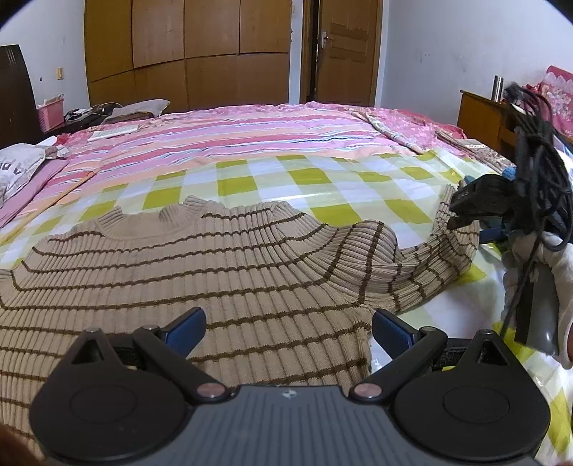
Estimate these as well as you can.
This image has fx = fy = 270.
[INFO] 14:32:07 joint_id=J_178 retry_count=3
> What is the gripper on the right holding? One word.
Sleeve
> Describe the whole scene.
A beige knit garment with dark stripes is spread out on a yellow, green and white checkered cloth, with pink patterned fabric behind it. Black robotic gripper parts are visible at the bottom and on the right. Brown wooden panels and a door stand against a pale wall in the background.
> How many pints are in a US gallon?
There are 8 US pints in a US gallon.
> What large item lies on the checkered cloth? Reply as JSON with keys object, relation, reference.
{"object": "striped knit garment", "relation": "on", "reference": "checkered cloth"}
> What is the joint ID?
The joint ID is J_178.
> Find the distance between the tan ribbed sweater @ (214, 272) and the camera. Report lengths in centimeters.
23.4cm.
